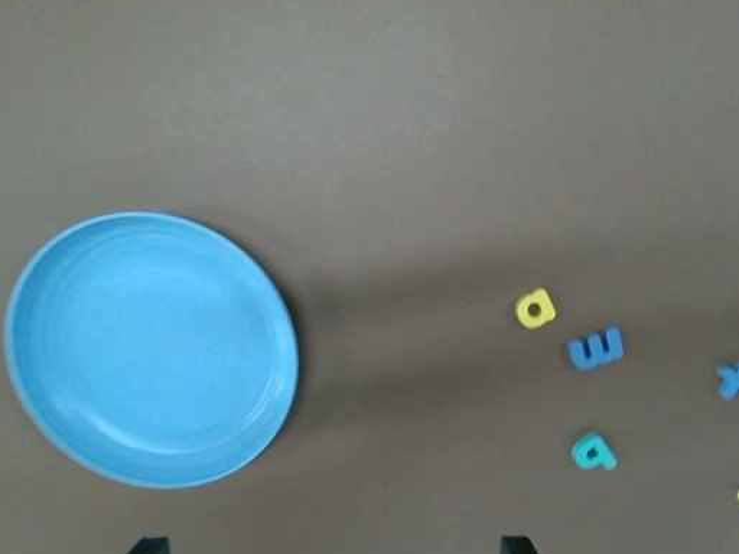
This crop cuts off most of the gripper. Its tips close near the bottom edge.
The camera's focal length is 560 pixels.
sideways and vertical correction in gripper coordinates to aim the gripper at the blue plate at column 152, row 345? left 14.8 centimeters / up 3.6 centimeters
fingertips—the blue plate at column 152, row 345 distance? 28.3 centimeters
